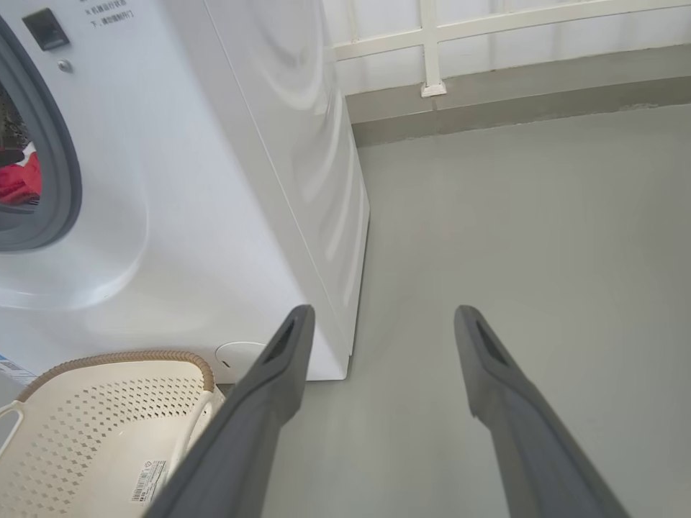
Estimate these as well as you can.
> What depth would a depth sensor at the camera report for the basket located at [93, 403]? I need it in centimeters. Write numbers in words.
fifty centimetres
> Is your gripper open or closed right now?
My gripper is open.
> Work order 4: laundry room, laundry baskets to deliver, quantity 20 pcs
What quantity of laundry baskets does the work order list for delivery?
20 pcs
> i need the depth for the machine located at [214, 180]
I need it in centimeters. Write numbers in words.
twenty-seven centimetres
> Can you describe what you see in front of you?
I see a white front-loading washing machine with red fabric inside, a cream basket in front of it, a grey floor, a white railing at the back, and my two grey gripper fingers in the foreground.
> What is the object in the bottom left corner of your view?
It is a cream-coloured plastic basket with small holes and a brown rim.
